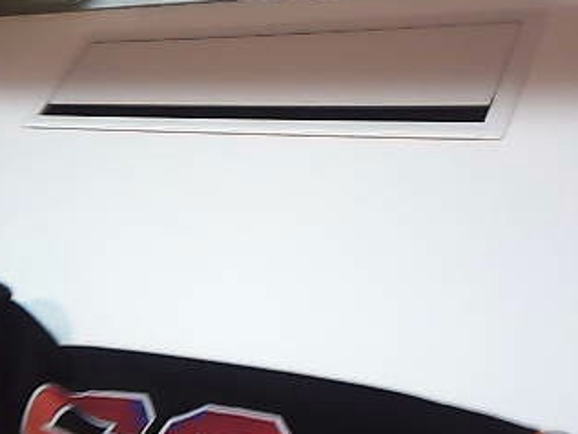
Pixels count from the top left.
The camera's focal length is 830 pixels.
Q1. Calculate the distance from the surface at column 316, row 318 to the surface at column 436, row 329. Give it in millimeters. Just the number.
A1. 66

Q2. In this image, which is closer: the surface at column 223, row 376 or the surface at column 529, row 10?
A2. surface at column 223, row 376

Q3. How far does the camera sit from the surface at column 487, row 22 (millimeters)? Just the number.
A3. 565

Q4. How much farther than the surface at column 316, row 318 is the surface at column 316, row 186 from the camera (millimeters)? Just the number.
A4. 69

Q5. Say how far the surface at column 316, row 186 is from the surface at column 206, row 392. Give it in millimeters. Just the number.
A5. 157

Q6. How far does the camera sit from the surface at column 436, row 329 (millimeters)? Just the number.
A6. 418

